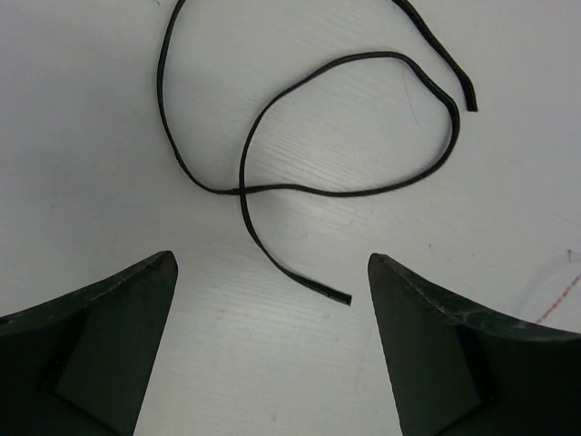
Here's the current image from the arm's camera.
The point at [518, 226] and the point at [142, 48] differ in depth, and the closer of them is the point at [142, 48].
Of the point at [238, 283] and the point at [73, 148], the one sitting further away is the point at [238, 283].
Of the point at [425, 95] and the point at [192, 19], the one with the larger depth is the point at [425, 95].
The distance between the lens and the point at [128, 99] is 19 cm.
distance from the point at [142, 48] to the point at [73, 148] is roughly 6 cm
